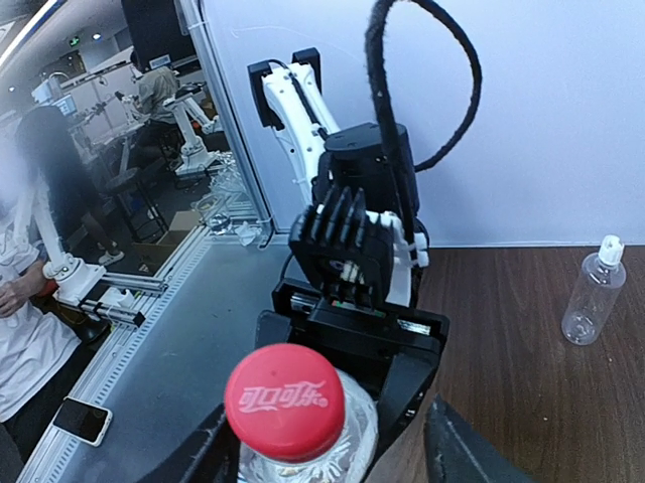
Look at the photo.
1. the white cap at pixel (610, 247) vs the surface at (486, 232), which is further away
The surface at (486, 232).
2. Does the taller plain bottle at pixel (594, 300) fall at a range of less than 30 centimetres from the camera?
No.
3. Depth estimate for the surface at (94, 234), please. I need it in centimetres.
Approx. 242.6 centimetres.
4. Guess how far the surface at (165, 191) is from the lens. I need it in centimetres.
Approx. 328.7 centimetres.
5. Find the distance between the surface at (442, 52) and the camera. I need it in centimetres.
Approx. 49.5 centimetres.
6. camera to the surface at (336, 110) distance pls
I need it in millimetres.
Approx. 615 millimetres.
